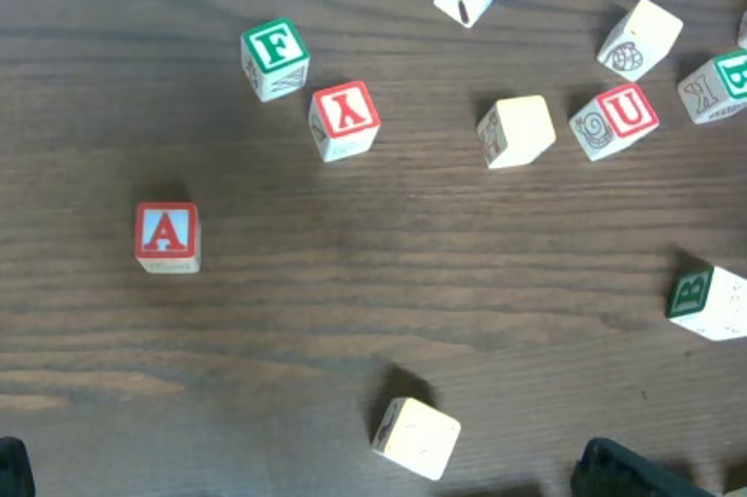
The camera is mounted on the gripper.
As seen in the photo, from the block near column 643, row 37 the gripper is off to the left.
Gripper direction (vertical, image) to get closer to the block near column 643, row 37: up.
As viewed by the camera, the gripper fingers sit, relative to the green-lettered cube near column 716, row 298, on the left.
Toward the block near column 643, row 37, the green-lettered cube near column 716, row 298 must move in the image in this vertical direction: up.
